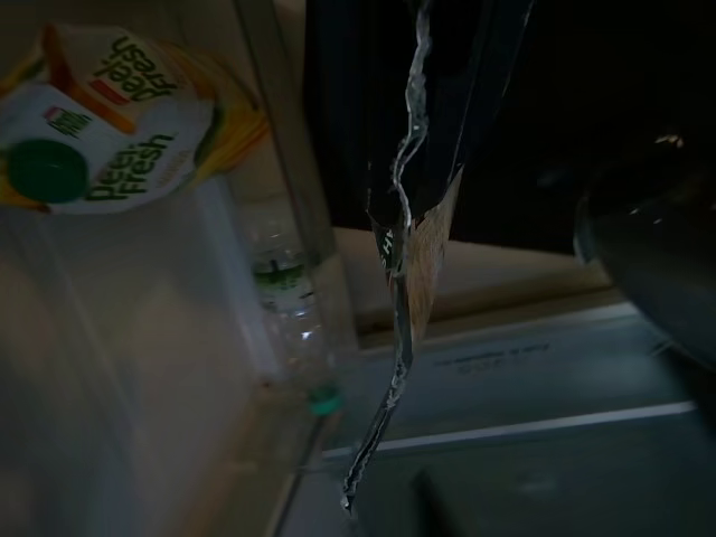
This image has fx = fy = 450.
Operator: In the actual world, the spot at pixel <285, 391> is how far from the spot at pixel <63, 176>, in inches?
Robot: 12.3in.
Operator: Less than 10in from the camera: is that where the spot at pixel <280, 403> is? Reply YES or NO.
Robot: NO.
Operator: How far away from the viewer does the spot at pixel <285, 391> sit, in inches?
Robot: 18.1in.
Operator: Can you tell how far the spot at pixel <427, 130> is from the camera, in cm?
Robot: 6.9cm.
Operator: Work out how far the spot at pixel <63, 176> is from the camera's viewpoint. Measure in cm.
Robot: 19.7cm.
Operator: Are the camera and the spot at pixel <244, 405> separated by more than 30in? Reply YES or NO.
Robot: NO.
